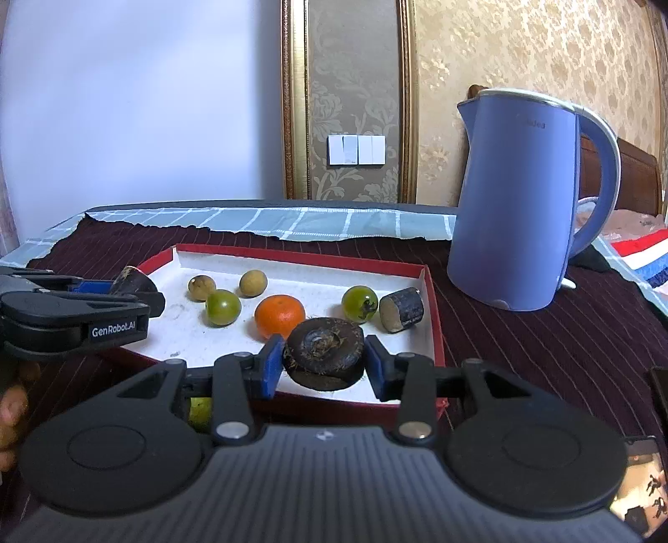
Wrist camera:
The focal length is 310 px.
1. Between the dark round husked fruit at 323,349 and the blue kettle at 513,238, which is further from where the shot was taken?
blue kettle
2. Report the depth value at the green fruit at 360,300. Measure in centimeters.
27.0
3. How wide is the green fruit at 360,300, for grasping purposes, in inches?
1.3
